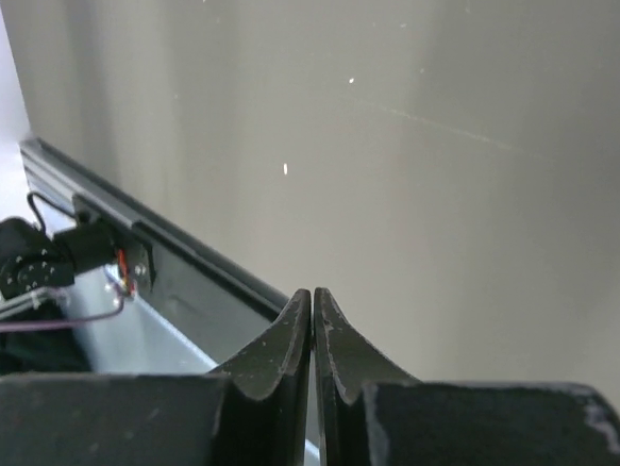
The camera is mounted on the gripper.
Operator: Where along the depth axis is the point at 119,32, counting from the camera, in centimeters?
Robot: 41.1 centimeters.
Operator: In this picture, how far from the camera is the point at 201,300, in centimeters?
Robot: 47.4 centimeters.
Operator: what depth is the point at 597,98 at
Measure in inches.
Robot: 7.1 inches.
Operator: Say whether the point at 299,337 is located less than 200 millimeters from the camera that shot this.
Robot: Yes.
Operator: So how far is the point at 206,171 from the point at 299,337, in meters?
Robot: 0.319 meters.
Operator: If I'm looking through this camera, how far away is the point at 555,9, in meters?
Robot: 0.179 meters.
